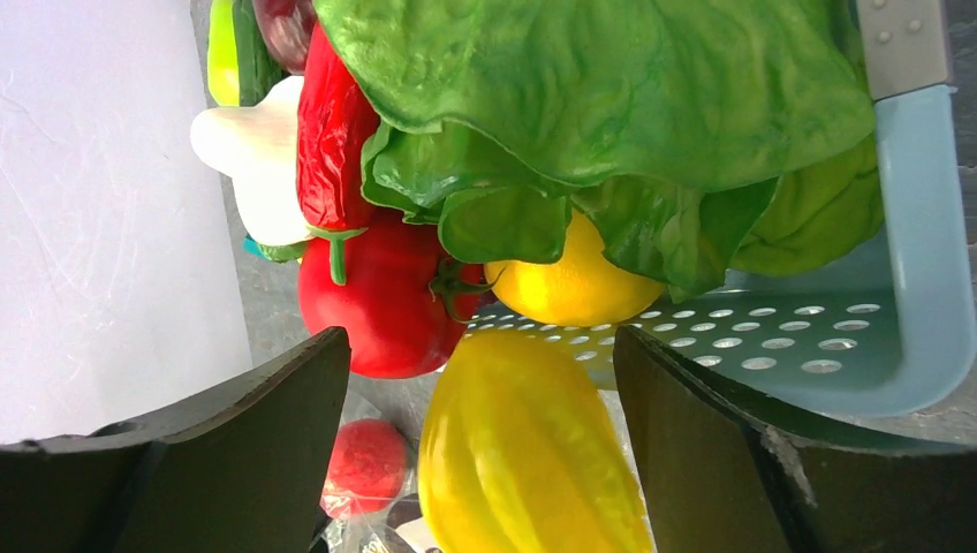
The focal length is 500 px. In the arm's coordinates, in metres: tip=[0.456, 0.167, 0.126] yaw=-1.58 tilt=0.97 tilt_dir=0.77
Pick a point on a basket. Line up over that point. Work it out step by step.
Basket: at (846, 339)
Going straight down, the gripper lands at: (583, 298)
Error right in the image ≈ 0.080 m
Error up in the image ≈ 0.005 m (as if seen from straight overhead; perspective puts the point's pixel below the landing spot)
Image right, in the arm's axes = (cos(yaw), sin(yaw)) = (cos(-1.58), sin(-1.58)) = (-0.009, -1.000)
Image up, in the arm's axes = (-sin(yaw), cos(yaw)) = (1.000, -0.009)
Move = error right × image right + error up × image up = 0.080 × (-0.009, -1.000) + 0.005 × (1.000, -0.009) = (0.004, -0.080) m
Goal = tip + move = (0.456, 0.167) + (0.004, -0.080) = (0.460, 0.087) m
Distance to move = √(0.004² + (-0.080)²) = 0.080 m
Lined up already (within 0.02 m)? 0.080 ≥ 0.02, so no
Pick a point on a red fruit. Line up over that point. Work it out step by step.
Red fruit: at (368, 463)
Going straight down, the gripper lands at: (583, 298)
Error right in the image ≈ -0.212 m
Error up in the image ≈ -0.192 m
Image right, in the arm's axes = (cos(yaw), sin(yaw)) = (cos(-1.58), sin(-1.58)) = (-0.009, -1.000)
Image up, in the arm's axes = (-sin(yaw), cos(yaw)) = (1.000, -0.009)
Move = error right × image right + error up × image up = -0.212 × (-0.009, -1.000) + (-0.192) × (1.000, -0.009) = (-0.190, 0.214) m
Goal = tip + move = (0.456, 0.167) + (-0.190, 0.214) = (0.266, 0.381) m
Distance to move = √((-0.190)² + 0.214²) = 0.286 m
Lined up already (within 0.02 m)? 0.286 ≥ 0.02, so no
